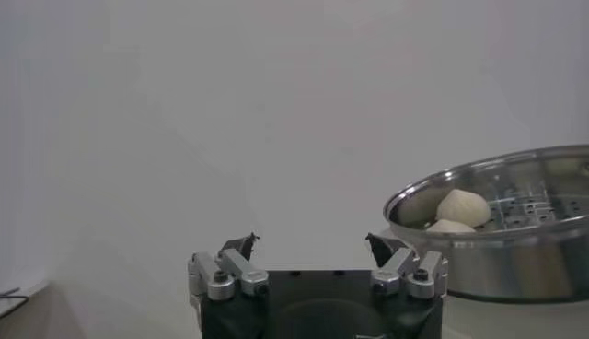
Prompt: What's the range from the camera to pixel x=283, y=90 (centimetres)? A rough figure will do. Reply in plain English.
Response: Relative to the camera, pixel x=283, y=90 sits at a depth of 64 centimetres.

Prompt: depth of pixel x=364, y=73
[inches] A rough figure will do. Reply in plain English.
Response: Pixel x=364, y=73 sits 25 inches from the camera.

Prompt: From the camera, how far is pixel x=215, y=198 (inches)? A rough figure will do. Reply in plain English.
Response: From the lens, pixel x=215, y=198 is about 26 inches away.

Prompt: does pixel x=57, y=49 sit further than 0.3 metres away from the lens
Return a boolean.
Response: True

